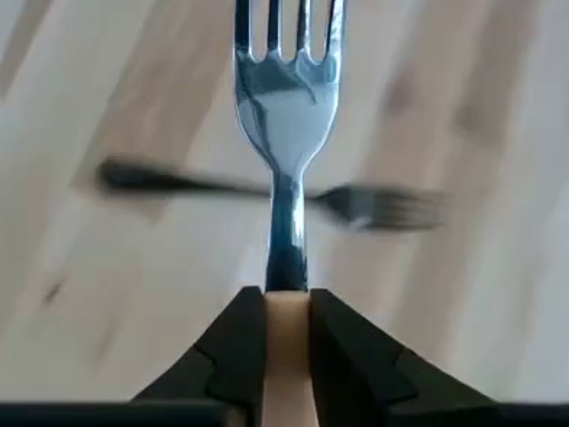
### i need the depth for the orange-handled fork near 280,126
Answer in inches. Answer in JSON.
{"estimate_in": 4.0}

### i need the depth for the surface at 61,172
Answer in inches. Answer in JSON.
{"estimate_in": 8.5}

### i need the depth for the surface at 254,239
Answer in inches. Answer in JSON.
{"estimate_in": 9.4}

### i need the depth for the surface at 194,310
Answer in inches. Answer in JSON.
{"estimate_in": 8.9}

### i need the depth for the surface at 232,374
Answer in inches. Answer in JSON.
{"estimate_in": 2.6}

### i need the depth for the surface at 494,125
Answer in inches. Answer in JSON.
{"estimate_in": 11.5}

